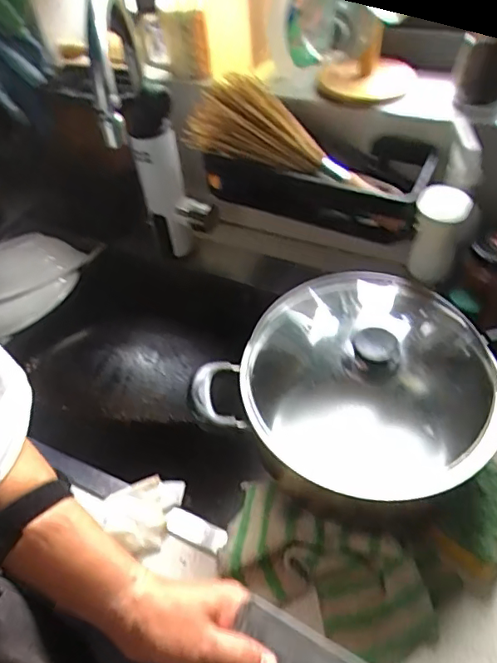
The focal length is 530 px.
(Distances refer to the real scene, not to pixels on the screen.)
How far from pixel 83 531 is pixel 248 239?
60.4cm

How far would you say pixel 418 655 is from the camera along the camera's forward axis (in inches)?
18.56

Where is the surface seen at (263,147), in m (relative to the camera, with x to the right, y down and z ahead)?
(0.019, -0.236, 0.674)

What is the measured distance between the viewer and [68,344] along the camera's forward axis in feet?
2.29

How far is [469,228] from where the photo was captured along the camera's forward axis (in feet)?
2.03

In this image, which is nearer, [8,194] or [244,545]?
[244,545]

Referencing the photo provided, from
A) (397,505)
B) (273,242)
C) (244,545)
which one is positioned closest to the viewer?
(397,505)

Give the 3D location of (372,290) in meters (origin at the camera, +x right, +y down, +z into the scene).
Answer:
(0.150, -0.050, 0.637)

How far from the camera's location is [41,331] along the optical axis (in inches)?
30.57

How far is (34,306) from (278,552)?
0.54m

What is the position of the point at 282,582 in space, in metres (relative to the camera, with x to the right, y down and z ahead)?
(0.033, 0.247, 0.517)

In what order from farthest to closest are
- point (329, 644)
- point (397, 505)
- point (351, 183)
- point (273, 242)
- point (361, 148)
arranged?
1. point (273, 242)
2. point (361, 148)
3. point (351, 183)
4. point (397, 505)
5. point (329, 644)

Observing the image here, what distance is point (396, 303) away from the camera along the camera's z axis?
61.2 cm

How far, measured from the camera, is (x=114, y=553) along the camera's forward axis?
1.410 ft

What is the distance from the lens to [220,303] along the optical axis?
83.0cm

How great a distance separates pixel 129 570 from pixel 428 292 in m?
0.40

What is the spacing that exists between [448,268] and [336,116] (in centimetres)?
25.9

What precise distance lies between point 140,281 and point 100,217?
0.478 feet

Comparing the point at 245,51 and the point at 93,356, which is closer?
the point at 93,356

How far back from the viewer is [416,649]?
0.47 m

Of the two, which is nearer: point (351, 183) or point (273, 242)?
point (351, 183)

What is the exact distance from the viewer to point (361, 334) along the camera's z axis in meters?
0.50

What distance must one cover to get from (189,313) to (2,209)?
41.5 cm
